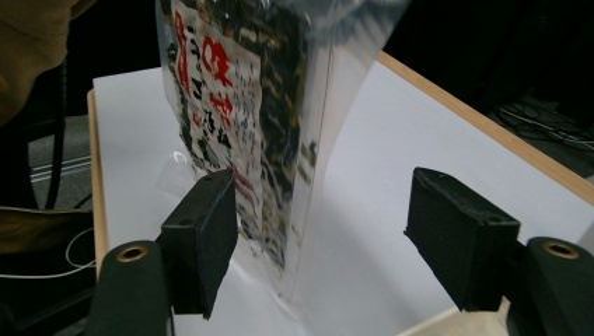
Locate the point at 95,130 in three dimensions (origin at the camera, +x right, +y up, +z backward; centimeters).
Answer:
(-27.5, 5.1, -41.5)

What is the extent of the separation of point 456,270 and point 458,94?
68.97 inches

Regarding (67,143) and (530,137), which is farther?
(530,137)

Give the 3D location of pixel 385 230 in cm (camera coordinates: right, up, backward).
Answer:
(9.3, -6.5, -31.8)

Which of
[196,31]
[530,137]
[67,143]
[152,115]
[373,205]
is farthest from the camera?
[530,137]

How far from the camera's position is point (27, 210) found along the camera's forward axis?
0.311 meters

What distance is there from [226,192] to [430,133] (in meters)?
0.421

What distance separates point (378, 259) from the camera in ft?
0.960

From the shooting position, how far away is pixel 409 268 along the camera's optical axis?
28.8cm

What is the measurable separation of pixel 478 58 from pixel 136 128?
1545mm

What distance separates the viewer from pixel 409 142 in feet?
1.403

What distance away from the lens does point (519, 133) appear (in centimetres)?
160.7

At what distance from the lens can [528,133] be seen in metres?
1.615

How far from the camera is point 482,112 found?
1666mm

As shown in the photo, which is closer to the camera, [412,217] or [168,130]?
[412,217]

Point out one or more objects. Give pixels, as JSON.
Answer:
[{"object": "bag", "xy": [237, 105]}]

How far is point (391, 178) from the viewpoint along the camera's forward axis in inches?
14.73
